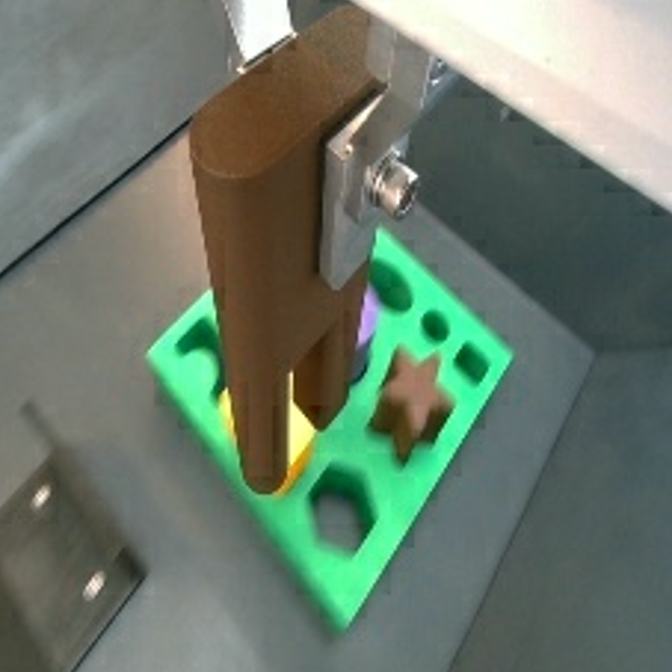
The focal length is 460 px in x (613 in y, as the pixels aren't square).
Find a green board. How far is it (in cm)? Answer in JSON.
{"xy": [356, 466], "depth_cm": 36.4}
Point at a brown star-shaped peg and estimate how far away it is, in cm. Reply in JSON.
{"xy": [412, 410], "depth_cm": 33.0}
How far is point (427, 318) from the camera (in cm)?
43.4
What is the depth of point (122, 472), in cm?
40.6
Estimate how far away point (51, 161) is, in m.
0.503
